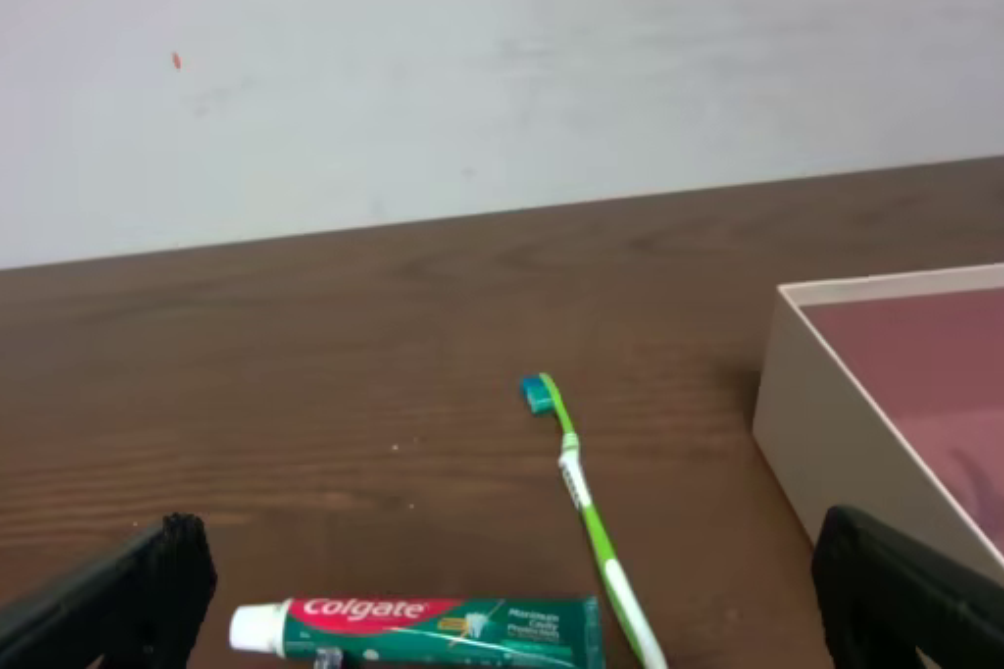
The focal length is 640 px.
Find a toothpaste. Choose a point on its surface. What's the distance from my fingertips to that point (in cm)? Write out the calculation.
Where the fingertips would meet: pixel (491, 543), depth ≈ 9.5 cm
Toothpaste: pixel (499, 630), depth ≈ 24.3 cm
Forward = object depth - fingertip depth = 24.3 - 9.5 = 14.8 cm
Right of the fingertips ≈ 0.1 cm
Down from the fingertips ≈ 8.7 cm
Distance = sqrt(forward^2 + right^2 + down^2) = sqrt(14.8^2 + 0.1^2 + 8.7^2) = 17.2 cm
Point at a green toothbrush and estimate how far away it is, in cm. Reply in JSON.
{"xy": [542, 393], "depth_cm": 37.6}
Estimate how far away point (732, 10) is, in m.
0.547
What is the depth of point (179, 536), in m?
0.087
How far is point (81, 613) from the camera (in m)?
0.067
